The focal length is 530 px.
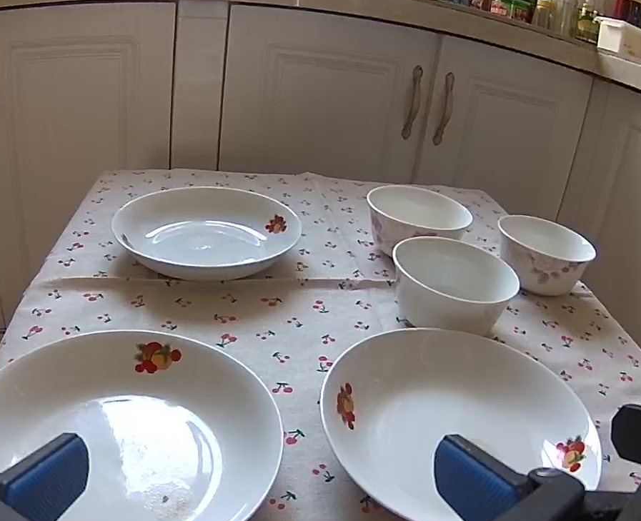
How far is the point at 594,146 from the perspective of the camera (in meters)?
1.019

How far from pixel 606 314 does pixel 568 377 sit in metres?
0.148

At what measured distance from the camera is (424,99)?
96.4cm

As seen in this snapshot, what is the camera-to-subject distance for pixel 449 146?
1016 mm

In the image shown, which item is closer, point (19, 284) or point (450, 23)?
point (450, 23)

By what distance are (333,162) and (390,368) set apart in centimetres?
68.9

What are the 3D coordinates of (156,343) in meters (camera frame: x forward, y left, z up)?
(0.333, 0.106, -0.053)

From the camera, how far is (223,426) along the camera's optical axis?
0.973ft

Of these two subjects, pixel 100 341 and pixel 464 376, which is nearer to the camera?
pixel 100 341

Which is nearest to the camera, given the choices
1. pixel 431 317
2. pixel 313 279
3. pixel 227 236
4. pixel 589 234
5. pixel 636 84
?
pixel 431 317

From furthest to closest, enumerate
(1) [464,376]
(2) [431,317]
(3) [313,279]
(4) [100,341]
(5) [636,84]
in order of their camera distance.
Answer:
(5) [636,84] > (3) [313,279] > (2) [431,317] > (1) [464,376] > (4) [100,341]

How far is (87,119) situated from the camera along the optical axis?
2.818 feet

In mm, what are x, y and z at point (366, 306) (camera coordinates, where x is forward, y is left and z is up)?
(454, -40, -39)

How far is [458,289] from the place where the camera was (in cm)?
47.0

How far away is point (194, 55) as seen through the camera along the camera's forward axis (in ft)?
2.783

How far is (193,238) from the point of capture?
52.9cm

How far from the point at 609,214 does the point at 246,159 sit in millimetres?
733

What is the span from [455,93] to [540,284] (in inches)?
22.71

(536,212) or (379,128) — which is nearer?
(379,128)

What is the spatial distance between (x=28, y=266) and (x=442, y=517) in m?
0.969

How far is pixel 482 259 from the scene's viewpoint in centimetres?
46.5

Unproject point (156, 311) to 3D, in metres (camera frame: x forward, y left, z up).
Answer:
(0.411, 0.131, -0.040)

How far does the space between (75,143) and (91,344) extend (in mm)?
680
